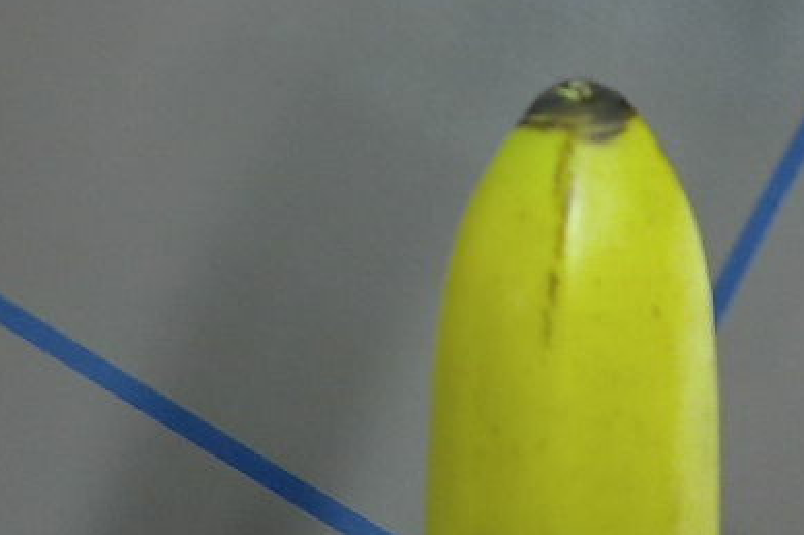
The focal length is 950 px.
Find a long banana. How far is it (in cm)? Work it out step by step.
Position in the image: (575, 420)
Endpoints: (437, 358), (714, 358)
Span in pixels = 714 − 437 = 277 px
Actual span ≈ 3.7 cm
Depth = focal length × actual span / span in pixels = 950 × 3.7 / 277 = 12.7 cm
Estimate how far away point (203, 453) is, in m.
0.40
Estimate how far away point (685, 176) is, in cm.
43.7
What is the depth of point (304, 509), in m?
0.40
